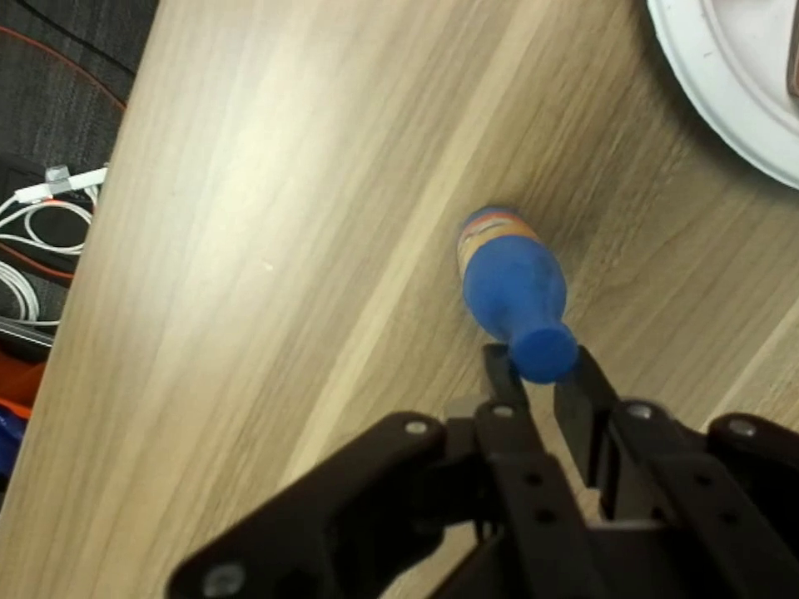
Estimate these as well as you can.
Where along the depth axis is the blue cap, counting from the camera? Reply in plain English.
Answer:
The blue cap appears at a camera distance of 15.2 centimetres.
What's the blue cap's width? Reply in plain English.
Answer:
To fit around the blue cap, the fingers should spread 1.6 centimetres.
